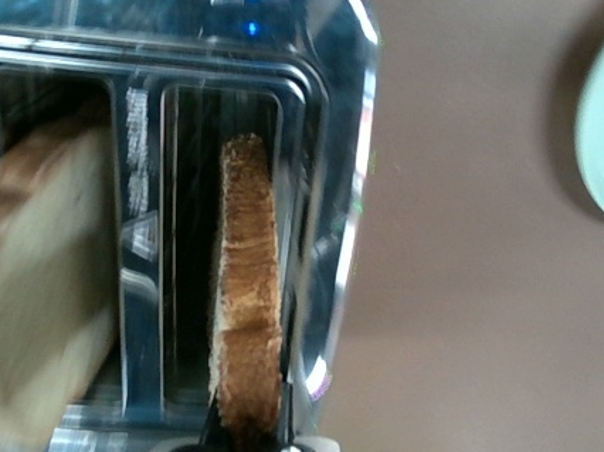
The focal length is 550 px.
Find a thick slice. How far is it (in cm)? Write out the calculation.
Position in the image: (19, 303)
Edge pixels: (19, 143), (19, 448)
Apparent size = 448 - 143 = 305 px
Actual size ≈ 10.0 cm
Depth = focal length · actual size / apparent size = 550 · 10.0 / 305 = 18.0 cm
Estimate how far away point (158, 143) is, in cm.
17.6
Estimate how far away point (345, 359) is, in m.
0.452
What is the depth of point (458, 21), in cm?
33.6
